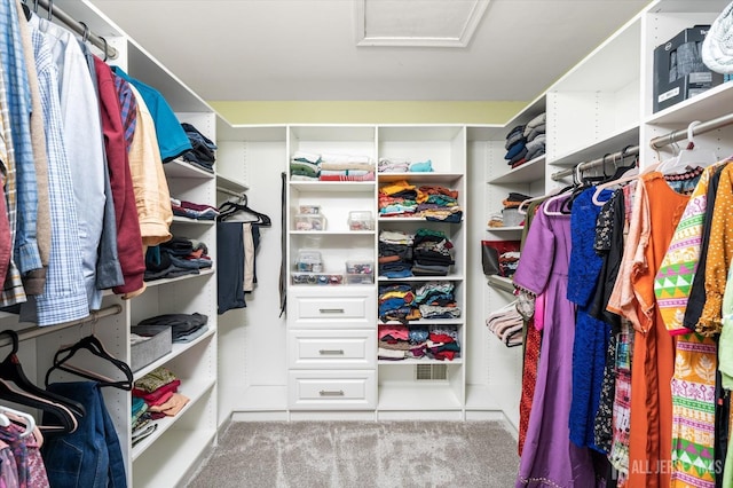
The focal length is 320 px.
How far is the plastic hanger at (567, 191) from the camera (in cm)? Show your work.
Opposite edges: (575, 164), (555, 216)
True size ≈ 23.7 cm
Size in the image = √((575 - 555)² + (216 - 164)²) = 56 px
Depth = focal length × true size / size in the image = 320 × 23.7 / 56 = 135.4 cm
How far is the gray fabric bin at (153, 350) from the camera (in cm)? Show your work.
Opposite edges: (136, 325), (136, 372)
True size ≈ 21.2 cm
Size in the image = 372 - 325 = 47 px
Depth = focal length × true size / size in the image = 320 × 21.2 / 47 = 144.3 cm
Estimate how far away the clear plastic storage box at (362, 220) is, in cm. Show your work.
Opposite edges: (347, 220), (374, 220)
True size ≈ 19.5 cm
Size in the image = 374 - 347 = 27 px
Depth = focal length × true size / size in the image = 320 × 19.5 / 27 = 231.1 cm
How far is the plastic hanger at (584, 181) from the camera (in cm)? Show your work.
Opposite edges: (553, 176), (611, 176)
True size ≈ 23.9 cm
Size in the image = 611 - 553 = 58 px
Depth = focal length × true size / size in the image = 320 × 23.9 / 58 = 131.9 cm
